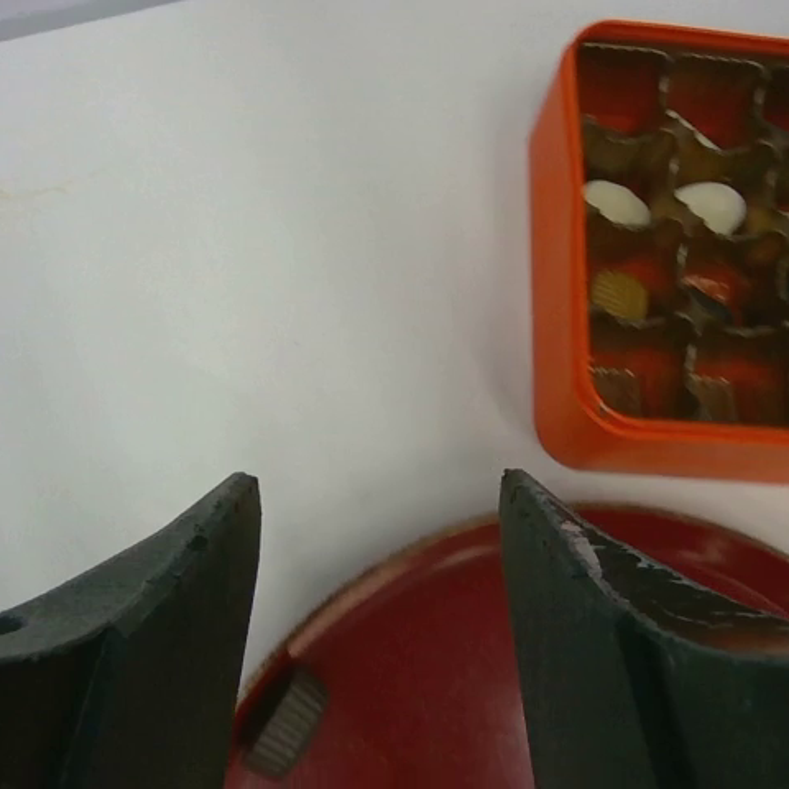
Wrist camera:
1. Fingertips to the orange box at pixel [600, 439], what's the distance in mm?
Approximately 131 millimetres.
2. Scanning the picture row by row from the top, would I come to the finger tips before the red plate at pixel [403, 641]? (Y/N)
Y.
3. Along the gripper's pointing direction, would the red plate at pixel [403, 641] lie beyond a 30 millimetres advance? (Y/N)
N
